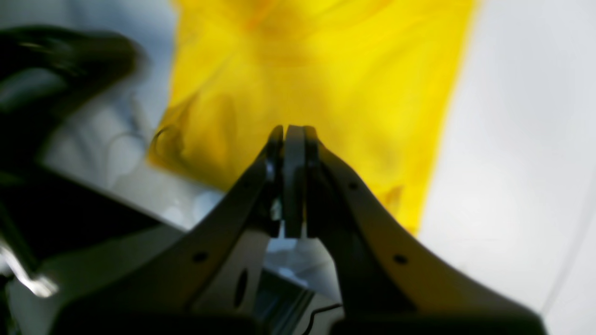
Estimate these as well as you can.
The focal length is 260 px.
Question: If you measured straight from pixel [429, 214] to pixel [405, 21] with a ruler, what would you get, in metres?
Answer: Just about 0.140 metres.

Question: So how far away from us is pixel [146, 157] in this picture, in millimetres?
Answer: Estimated at 277 millimetres.

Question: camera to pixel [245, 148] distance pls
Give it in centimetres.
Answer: Somewhere near 23.5 centimetres.

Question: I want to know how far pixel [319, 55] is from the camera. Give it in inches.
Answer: The depth is 8.0 inches.

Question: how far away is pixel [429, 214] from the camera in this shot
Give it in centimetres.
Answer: 19.0 centimetres or so.

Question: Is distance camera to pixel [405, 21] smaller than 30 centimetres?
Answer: Yes

